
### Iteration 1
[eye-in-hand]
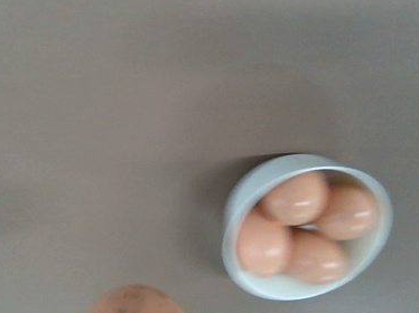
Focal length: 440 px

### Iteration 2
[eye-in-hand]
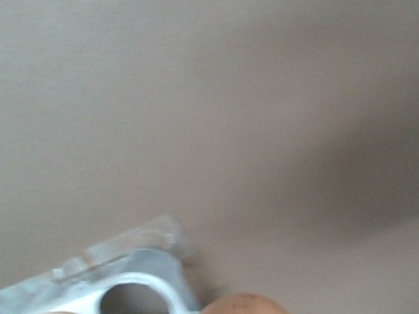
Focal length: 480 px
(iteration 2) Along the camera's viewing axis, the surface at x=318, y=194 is 26.8 cm out.
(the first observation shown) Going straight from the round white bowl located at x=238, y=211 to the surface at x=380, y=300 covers 21.5 cm.
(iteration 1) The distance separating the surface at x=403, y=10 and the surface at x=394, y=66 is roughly 3.7 cm.
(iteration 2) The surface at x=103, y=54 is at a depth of 25.7 cm.
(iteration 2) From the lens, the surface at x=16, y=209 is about 29.2 cm away.
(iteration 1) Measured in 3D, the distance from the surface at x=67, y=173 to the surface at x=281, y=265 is 16.4 cm.
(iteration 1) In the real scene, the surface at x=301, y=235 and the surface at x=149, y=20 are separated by 18.0 cm, point to point.
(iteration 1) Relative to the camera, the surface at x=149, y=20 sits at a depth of 27.2 cm.
